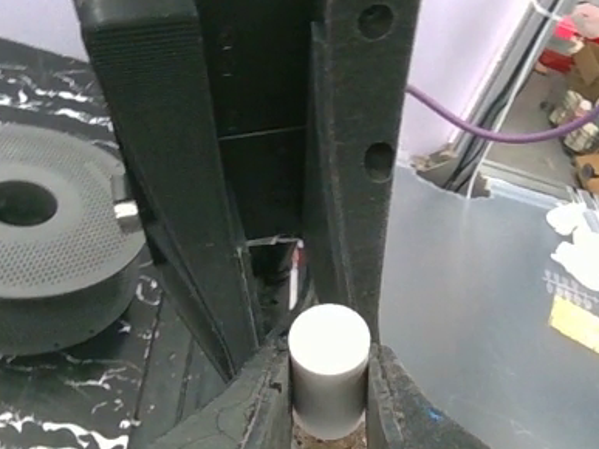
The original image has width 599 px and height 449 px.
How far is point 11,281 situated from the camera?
18.49 inches

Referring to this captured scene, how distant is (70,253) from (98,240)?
25mm

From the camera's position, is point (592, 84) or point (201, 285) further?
point (592, 84)

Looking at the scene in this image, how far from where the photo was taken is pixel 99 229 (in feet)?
1.75

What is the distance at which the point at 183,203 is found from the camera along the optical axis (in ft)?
0.50

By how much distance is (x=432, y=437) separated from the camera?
8.7 cm

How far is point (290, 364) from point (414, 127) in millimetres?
790

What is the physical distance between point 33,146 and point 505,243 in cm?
54.6

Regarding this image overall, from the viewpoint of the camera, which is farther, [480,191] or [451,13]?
[480,191]

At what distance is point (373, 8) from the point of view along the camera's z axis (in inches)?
5.74

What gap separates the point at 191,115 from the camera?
14.5 centimetres

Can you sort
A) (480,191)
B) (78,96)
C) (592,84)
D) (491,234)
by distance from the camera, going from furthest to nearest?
(592,84)
(480,191)
(491,234)
(78,96)

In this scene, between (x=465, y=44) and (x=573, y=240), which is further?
(x=573, y=240)

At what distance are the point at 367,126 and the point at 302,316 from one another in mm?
51

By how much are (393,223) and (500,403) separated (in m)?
0.25

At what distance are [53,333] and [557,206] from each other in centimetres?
70.7

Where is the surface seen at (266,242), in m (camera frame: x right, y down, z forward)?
(-0.008, 0.005, 0.183)

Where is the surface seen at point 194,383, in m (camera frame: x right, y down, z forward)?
(-0.084, 0.129, 0.540)

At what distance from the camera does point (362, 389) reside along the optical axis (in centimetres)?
12.9

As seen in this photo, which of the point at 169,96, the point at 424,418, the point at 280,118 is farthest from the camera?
the point at 280,118

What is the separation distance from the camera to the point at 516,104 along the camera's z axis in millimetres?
3169

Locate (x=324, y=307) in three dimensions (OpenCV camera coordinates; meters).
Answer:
(0.005, 0.016, 0.131)

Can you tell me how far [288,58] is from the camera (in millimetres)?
156
